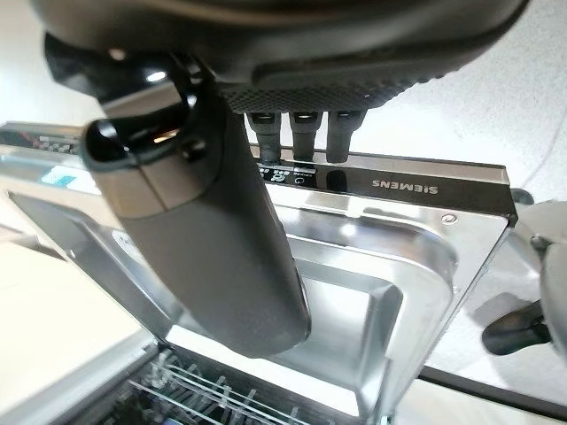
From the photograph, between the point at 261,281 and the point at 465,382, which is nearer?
the point at 261,281

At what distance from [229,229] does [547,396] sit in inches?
36.57

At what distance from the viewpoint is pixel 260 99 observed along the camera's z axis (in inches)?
2.82

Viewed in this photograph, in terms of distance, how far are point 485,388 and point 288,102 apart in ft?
2.875

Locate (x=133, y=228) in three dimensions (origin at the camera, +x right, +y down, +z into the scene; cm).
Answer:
(-3.3, 0.2, 6.0)

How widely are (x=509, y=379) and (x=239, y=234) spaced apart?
2.878 ft

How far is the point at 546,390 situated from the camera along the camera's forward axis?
60.7cm

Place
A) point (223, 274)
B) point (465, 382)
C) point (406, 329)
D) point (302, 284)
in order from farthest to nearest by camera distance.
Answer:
1. point (465, 382)
2. point (406, 329)
3. point (302, 284)
4. point (223, 274)

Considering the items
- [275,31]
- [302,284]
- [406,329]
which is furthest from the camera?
[406,329]

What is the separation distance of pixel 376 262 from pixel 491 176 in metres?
0.088

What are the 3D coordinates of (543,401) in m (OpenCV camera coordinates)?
(0.610, 0.425, 0.612)

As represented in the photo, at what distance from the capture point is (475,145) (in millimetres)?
563

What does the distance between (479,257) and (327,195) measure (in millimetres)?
86

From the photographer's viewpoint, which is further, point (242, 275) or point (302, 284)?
point (302, 284)

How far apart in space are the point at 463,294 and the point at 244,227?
0.146m

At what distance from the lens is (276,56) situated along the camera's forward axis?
0.052m

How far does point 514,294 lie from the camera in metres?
0.571

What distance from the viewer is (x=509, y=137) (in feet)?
1.766

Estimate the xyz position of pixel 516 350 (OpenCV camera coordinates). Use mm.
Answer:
(500, 278, 570)

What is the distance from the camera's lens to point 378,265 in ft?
0.458

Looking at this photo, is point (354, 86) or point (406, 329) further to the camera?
point (406, 329)

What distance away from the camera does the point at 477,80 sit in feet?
1.732

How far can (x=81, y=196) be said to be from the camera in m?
0.189
